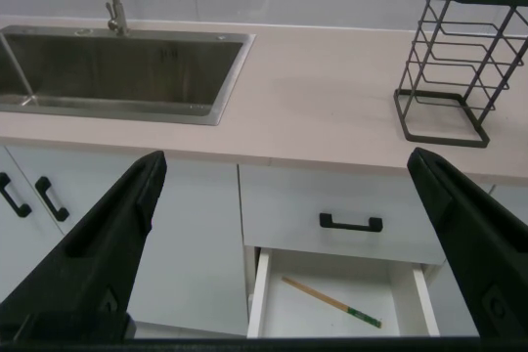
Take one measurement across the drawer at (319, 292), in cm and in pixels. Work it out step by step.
Actual size: about 32.3 cm
Edge pixels: (254, 292), (427, 292)
Size in the image = 427 - 254 = 173 px
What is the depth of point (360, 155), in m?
0.450
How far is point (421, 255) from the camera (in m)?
0.580
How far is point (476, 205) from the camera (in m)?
0.097
